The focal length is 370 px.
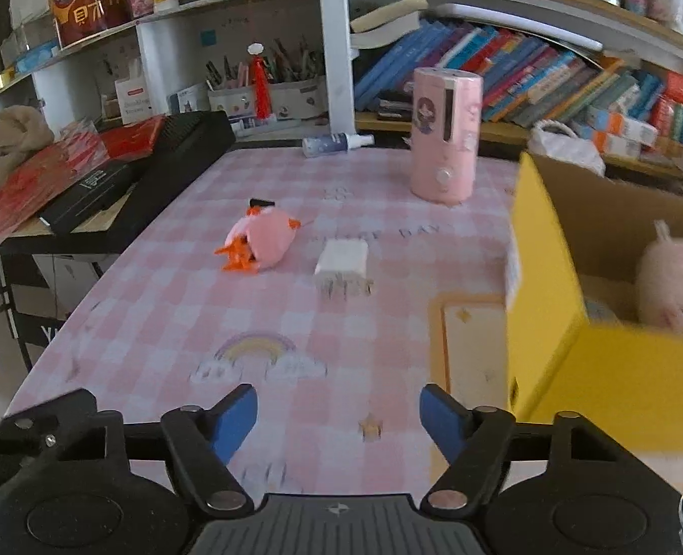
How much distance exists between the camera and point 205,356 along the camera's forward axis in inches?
11.17

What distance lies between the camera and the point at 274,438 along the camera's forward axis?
22.8 cm

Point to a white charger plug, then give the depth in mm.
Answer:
[342, 267], 326 mm

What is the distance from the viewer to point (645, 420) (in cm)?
16.3

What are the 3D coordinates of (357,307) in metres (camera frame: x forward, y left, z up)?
(0.322, -0.014, -0.025)

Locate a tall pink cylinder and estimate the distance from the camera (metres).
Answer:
(443, 141), 0.408 metres

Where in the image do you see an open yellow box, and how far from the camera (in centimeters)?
[602, 350], 14.4 centimeters

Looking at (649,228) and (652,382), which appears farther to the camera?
(649,228)

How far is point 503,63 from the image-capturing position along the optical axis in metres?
0.560

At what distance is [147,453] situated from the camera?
76mm

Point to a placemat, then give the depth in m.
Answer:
(471,340), 0.286 m

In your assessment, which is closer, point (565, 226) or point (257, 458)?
point (257, 458)

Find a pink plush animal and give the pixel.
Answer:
(673, 287)

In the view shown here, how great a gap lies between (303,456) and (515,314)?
0.186m

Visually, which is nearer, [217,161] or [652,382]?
[652,382]

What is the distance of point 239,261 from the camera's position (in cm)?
34.6

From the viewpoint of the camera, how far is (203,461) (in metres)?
0.065

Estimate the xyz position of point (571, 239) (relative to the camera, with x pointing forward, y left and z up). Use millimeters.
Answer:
(327, -230, 41)

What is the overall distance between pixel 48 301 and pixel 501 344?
190.4 centimetres

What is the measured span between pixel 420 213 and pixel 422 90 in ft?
0.488

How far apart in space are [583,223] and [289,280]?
294 millimetres

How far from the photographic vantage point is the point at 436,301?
322mm

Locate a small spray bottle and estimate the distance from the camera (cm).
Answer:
(337, 143), 59.0 cm
